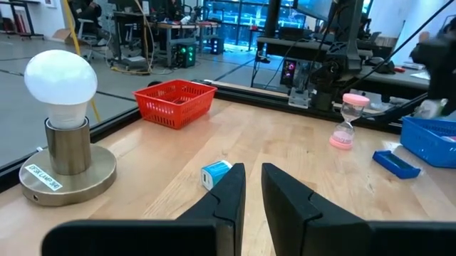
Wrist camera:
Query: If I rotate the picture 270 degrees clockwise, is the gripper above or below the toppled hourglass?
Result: below
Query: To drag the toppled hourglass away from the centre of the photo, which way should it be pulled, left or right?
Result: right
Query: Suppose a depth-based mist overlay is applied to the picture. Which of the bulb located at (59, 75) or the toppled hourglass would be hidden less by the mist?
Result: the bulb
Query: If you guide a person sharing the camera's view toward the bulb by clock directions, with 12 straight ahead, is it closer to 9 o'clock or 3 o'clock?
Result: 9 o'clock
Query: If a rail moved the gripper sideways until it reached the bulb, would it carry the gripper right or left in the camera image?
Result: left
